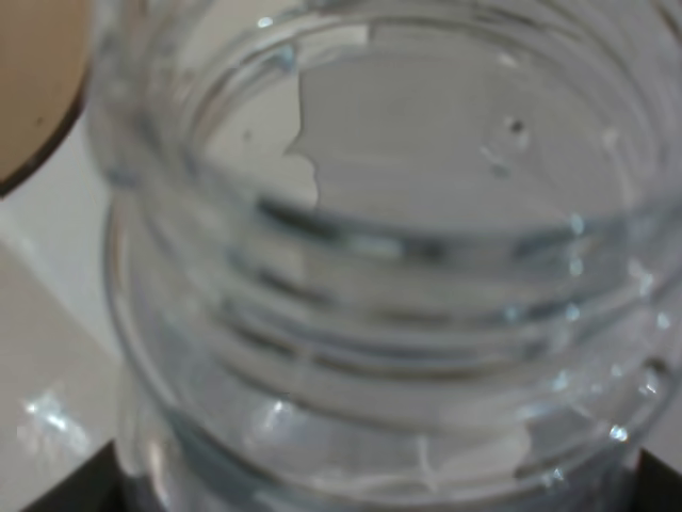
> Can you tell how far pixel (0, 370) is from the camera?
19.1 centimetres.
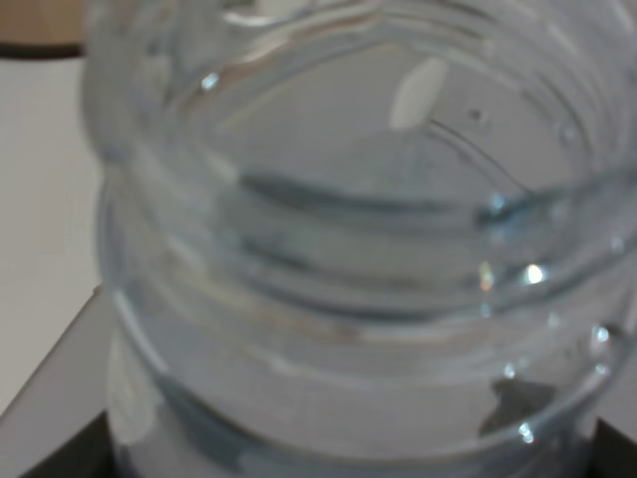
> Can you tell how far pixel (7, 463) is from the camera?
30.4 centimetres.
